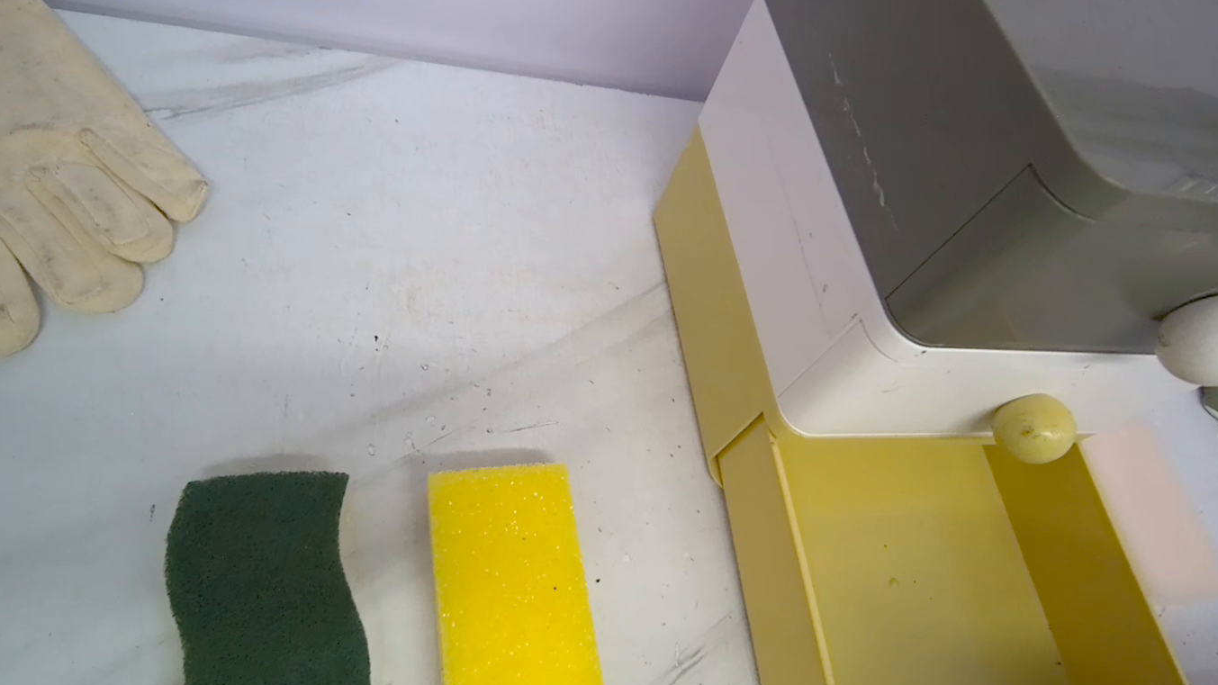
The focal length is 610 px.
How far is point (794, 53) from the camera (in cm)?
27.0
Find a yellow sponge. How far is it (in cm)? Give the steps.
Location: (523, 680)
Opposite edges: (439, 615), (588, 600)
Apparent size = √((588 − 439)² + (615 − 600)²) = 150 px
Actual size ≈ 6.7 cm
Distance from the camera = focal length × actual size ÷ apparent size = 610 × 6.7 ÷ 150 = 27.2 cm
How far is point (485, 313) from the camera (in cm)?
35.7
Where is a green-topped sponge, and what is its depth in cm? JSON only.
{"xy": [277, 657], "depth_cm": 23.9}
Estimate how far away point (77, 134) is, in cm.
33.3
